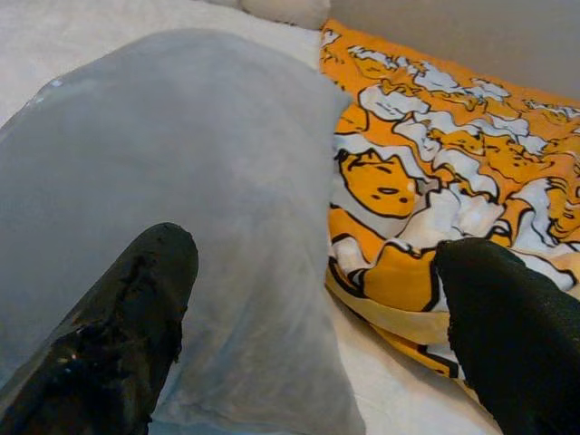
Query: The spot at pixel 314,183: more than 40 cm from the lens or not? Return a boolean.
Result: False
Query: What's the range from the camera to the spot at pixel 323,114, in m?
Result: That's 0.335 m.
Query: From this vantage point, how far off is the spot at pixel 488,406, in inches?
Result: Roughly 3.1 in.
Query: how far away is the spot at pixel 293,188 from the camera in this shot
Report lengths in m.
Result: Somewhere near 0.213 m.
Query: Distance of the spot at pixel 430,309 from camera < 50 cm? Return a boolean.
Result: True
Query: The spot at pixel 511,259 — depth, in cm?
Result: It's roughly 8.2 cm from the lens.
